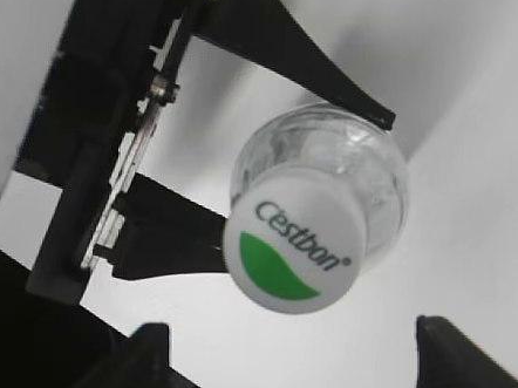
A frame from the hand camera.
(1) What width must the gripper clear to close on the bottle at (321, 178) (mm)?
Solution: about 55 mm
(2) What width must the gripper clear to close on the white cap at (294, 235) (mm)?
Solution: about 34 mm
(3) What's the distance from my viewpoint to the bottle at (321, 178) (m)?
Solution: about 0.128 m
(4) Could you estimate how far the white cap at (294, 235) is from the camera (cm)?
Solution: about 12.8 cm
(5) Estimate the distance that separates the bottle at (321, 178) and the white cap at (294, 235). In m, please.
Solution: about 0.014 m
